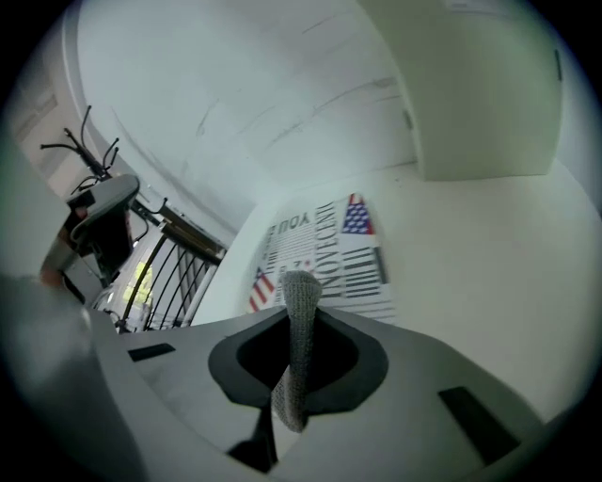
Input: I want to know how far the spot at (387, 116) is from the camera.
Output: 0.153 metres
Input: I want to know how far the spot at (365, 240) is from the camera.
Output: 0.137 metres
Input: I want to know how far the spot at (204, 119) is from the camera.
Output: 0.239 metres
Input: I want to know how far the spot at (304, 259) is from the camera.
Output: 0.170 metres
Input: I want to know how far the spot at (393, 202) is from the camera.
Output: 0.181 metres
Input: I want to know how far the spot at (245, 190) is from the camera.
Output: 0.440 metres
